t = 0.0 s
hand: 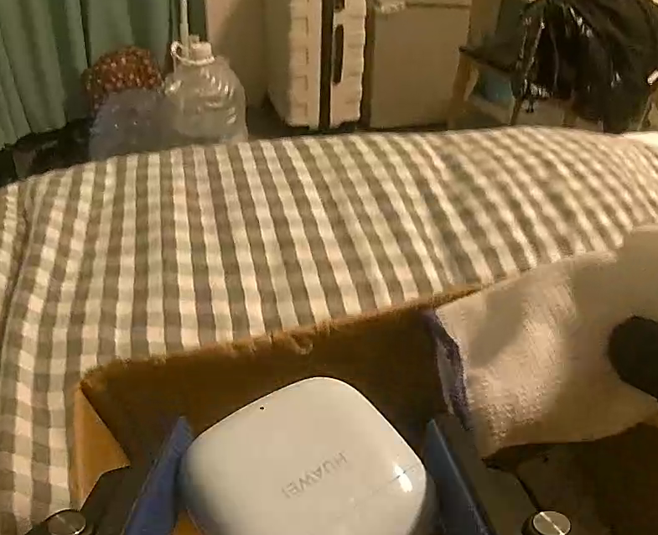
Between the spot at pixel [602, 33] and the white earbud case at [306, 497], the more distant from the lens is the spot at pixel [602, 33].
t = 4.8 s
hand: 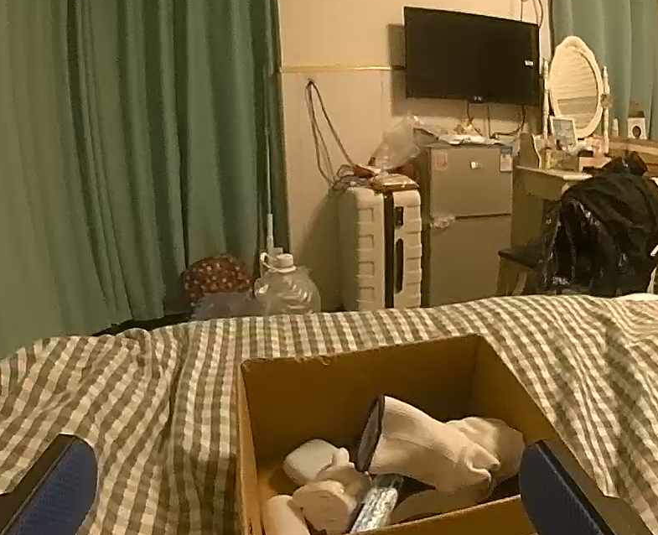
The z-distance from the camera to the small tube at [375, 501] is 34.4 cm.
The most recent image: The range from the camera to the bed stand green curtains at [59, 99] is 192.9 cm.
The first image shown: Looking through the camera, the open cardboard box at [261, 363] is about 16.3 cm away.
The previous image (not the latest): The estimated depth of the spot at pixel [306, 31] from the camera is 159.3 cm.
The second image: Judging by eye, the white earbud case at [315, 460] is 41.8 cm from the camera.
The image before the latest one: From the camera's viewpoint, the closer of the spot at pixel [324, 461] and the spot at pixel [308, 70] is the spot at pixel [324, 461].
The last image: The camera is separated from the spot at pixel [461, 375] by 46.1 cm.
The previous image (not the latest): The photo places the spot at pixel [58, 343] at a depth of 25.2 cm.
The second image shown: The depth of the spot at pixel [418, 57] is 227.4 cm.
